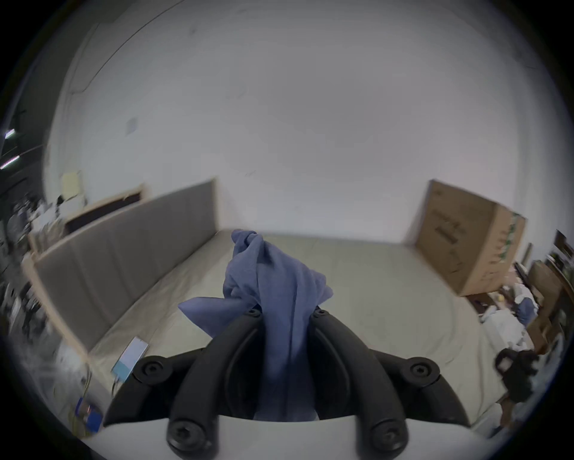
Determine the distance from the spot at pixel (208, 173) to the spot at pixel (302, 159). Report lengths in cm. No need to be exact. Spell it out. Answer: Sixty-nine centimetres
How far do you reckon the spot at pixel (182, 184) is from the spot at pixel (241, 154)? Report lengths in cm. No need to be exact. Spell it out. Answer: Fifty-eight centimetres
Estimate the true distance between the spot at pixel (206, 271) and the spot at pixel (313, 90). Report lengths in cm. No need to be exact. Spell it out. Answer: One hundred twenty-one centimetres
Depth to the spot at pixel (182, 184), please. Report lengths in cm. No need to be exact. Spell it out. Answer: One hundred eighteen centimetres
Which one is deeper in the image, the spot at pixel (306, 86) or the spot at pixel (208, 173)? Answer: The spot at pixel (208, 173)
